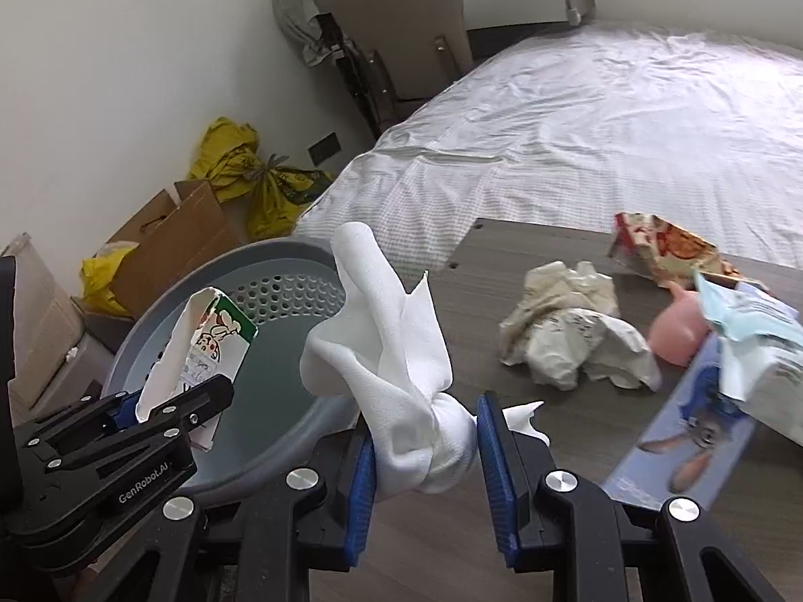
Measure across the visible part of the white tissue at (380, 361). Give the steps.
Real span ≈ 4.4 cm
Endpoints: (306, 387), (443, 340)
Apparent span = √((443 − 306)² + (387 − 340)²) = 145 px
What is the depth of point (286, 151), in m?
1.480
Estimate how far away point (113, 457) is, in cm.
10.8
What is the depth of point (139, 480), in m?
0.104
